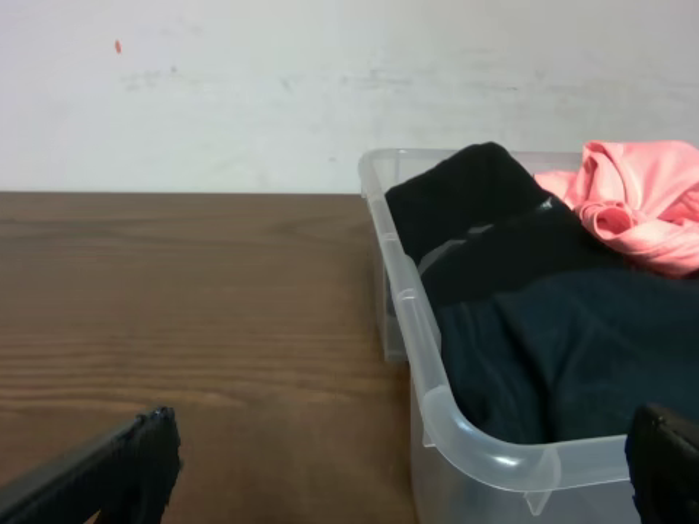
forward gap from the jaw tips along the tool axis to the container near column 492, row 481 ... 2.5 cm
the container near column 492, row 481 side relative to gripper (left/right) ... right
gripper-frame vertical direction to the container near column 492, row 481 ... down
